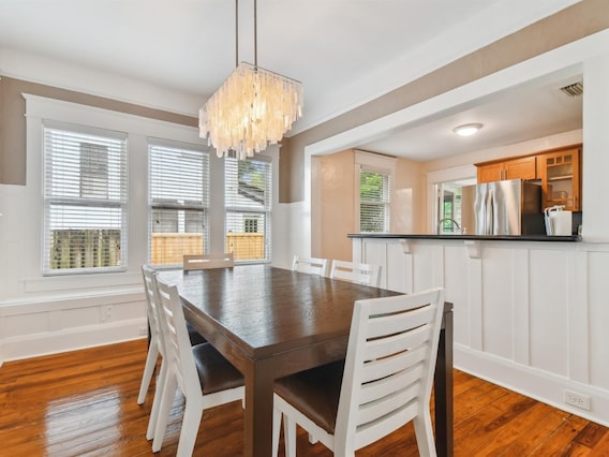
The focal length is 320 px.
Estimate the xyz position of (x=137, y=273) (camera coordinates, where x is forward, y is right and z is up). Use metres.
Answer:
(3.47, -1.81, -0.48)

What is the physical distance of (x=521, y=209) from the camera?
13.8ft

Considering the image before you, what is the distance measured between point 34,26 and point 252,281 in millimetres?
2674

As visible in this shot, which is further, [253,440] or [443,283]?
[443,283]

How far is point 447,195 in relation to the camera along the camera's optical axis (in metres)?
6.13

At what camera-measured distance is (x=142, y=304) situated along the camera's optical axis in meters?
3.39

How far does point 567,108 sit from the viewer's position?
3511 mm

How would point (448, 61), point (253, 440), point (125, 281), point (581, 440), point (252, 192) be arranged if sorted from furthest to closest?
point (252, 192), point (125, 281), point (448, 61), point (581, 440), point (253, 440)

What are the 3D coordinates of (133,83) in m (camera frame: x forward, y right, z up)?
(3.43, -1.83, 1.56)

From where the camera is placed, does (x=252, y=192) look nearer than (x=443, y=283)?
No

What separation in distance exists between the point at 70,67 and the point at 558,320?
15.1 feet

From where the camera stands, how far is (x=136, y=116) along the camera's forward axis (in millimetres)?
3479

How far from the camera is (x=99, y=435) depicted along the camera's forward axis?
5.78 feet

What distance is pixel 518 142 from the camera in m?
4.67

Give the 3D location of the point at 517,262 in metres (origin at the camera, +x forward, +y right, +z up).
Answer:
(2.22, 1.51, -0.24)

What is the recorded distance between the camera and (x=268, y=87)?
6.64 feet

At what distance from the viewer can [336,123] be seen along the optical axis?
3638mm

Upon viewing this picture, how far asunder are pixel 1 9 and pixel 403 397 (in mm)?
3597

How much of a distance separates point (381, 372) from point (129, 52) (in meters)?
3.32

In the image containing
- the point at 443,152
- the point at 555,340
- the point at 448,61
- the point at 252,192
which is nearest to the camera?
the point at 555,340

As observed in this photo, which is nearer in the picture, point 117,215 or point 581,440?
point 581,440

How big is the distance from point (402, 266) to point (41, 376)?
122 inches

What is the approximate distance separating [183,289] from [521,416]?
2156 mm
